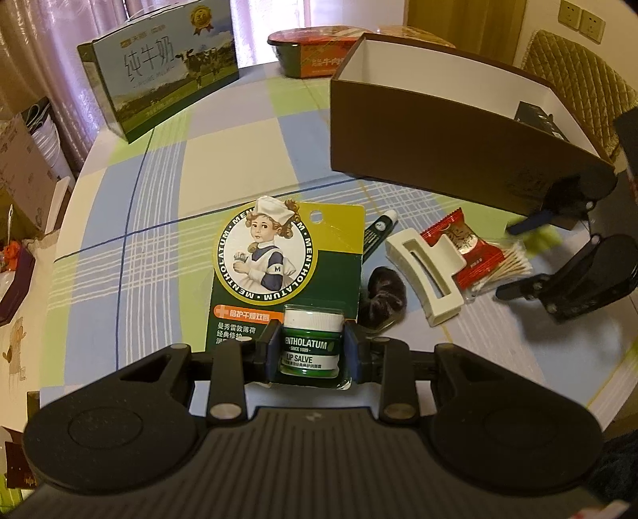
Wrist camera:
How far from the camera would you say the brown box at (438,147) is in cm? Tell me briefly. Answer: Around 27.1cm.
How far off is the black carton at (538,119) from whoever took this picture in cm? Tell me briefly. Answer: Maybe 29.7cm.
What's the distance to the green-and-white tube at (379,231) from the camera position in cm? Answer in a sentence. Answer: The camera is 27.6cm from the green-and-white tube at (379,231).
